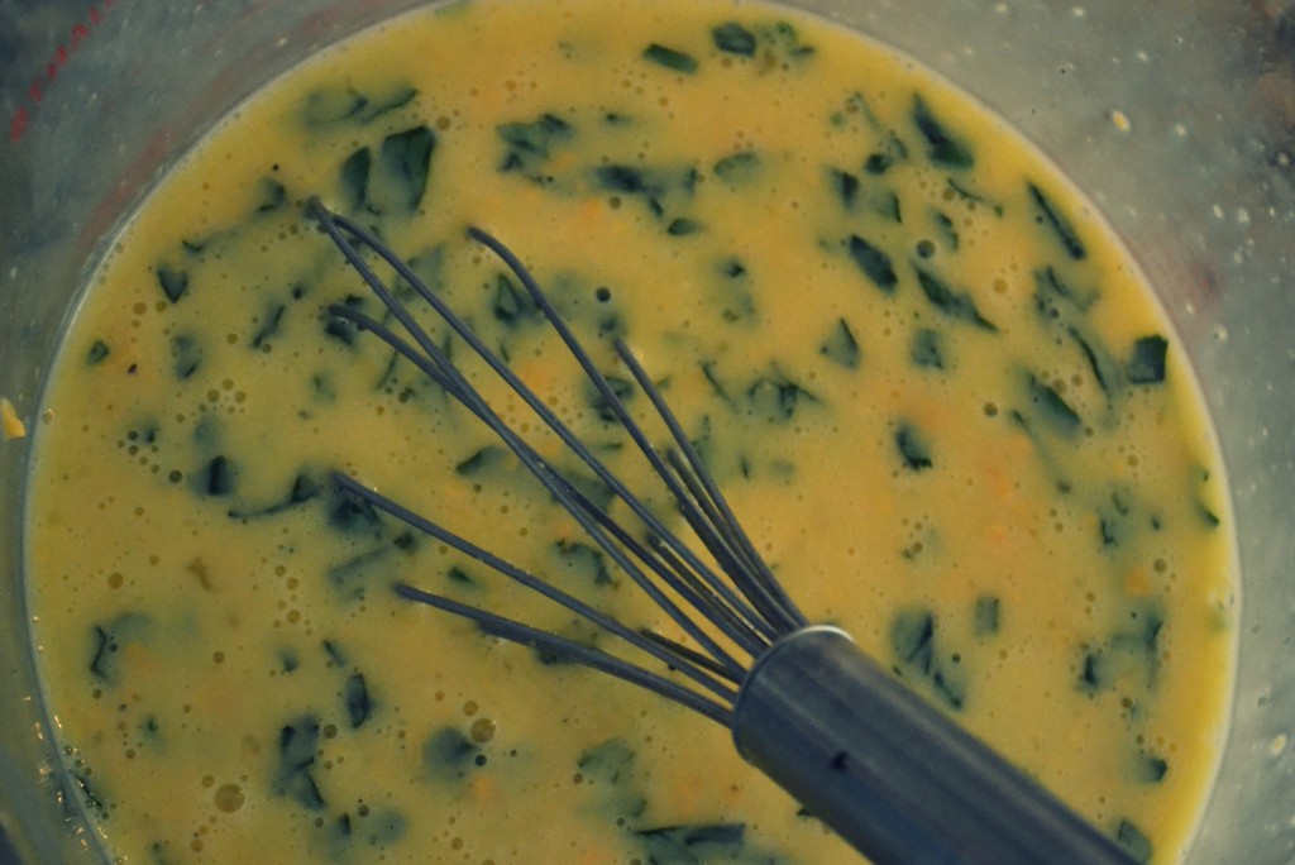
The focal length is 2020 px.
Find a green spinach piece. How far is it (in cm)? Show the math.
Position in the image: (299, 763)
Edge pixels: (299, 717), (300, 804)
Size in the image = √((300 − 299)² + (804 − 717)²) = 87 px
Real size ≈ 1.7 cm
Depth = focal length × real size ÷ size in the image = 2020 × 1.7 ÷ 87 = 39.5 cm
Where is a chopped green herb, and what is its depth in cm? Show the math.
Position in the image: (353, 105)
Edge pixels: (302, 110), (417, 94)
Size in the image = √((417 − 302)² + (110 − 94)²) = 116 px
Real size ≈ 2.4 cm
Depth = focal length × real size ÷ size in the image = 2020 × 2.4 ÷ 116 = 41.8 cm
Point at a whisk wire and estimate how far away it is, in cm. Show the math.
Position in the image: (541, 467)
Edge pixels: (313, 206), (755, 653)
Size in the image = √((755 − 313)² + (653 − 206)²) = 629 px
Real size ≈ 11.1 cm
Depth = focal length × real size ÷ size in the image = 2020 × 11.1 ÷ 629 = 35.6 cm
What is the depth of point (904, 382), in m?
0.415
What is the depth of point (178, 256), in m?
0.411
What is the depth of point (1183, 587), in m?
0.424
